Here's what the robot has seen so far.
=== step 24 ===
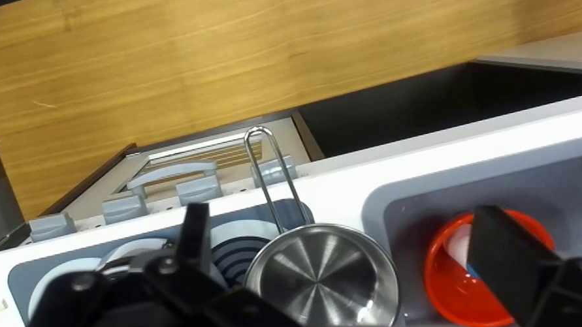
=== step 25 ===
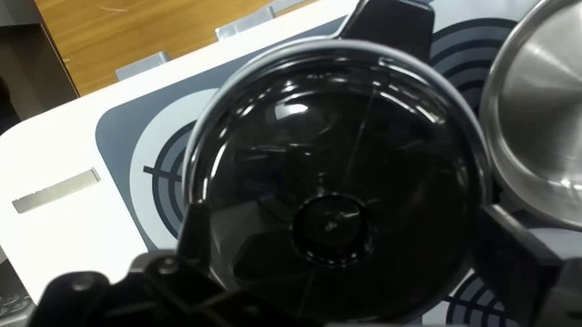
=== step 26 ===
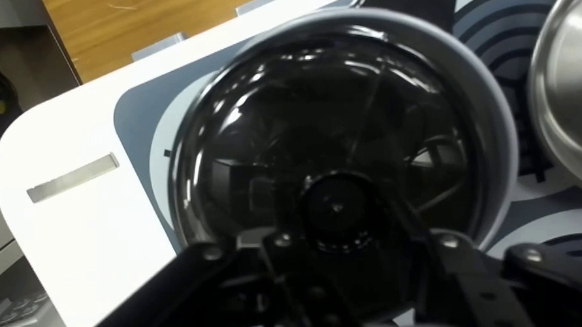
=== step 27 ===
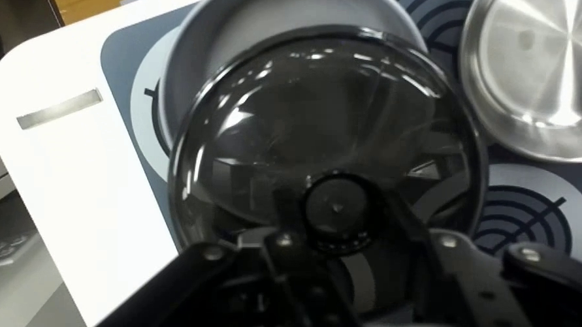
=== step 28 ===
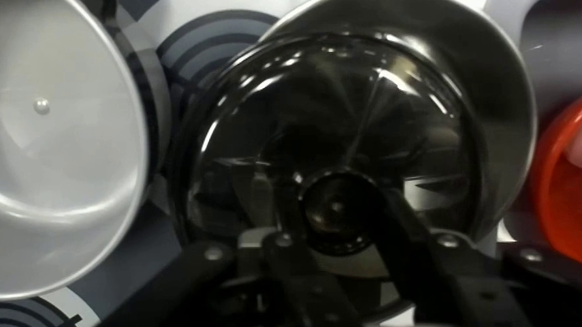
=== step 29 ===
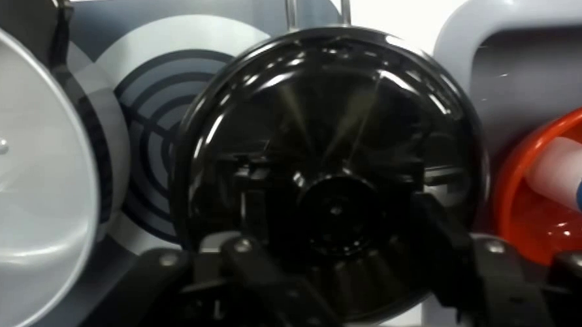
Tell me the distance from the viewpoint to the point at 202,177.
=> 16.9cm
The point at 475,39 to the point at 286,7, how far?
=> 7.7cm
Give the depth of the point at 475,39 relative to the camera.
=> 20.0cm
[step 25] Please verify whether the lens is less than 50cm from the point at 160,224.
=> yes
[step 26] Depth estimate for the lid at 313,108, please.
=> 16.4cm
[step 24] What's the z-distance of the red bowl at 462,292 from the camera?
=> 44.1cm
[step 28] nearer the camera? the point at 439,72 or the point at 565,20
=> the point at 439,72
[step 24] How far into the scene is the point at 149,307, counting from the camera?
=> 10.9cm
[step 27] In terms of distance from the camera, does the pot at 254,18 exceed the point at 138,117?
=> no
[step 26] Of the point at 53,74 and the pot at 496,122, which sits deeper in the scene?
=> the point at 53,74
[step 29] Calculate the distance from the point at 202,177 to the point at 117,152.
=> 3.5cm
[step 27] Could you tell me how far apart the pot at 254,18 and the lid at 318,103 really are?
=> 8.1cm
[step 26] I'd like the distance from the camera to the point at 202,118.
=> 16.8cm
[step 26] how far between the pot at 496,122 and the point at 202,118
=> 9.9cm
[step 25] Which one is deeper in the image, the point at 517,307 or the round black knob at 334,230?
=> the round black knob at 334,230
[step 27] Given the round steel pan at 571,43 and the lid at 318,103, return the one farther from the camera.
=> the round steel pan
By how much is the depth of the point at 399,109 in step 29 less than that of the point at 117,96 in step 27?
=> 11.0cm
